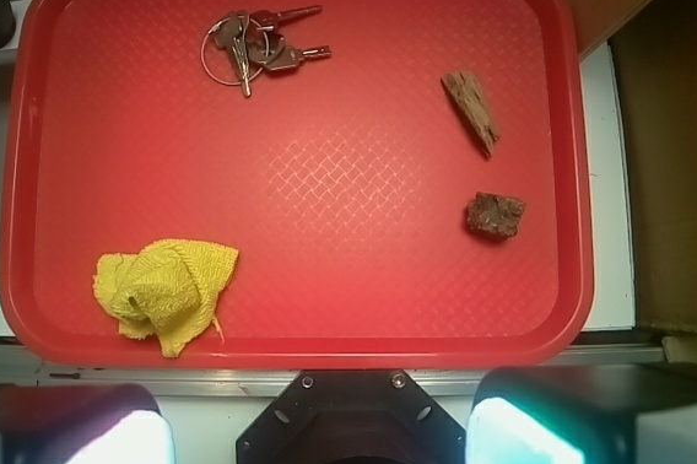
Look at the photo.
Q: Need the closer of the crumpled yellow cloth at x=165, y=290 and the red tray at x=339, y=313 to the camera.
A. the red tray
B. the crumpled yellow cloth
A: B
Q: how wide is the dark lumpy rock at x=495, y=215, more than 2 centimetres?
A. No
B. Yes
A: B
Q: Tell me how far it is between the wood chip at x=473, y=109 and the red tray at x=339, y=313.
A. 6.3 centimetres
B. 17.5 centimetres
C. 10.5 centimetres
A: B
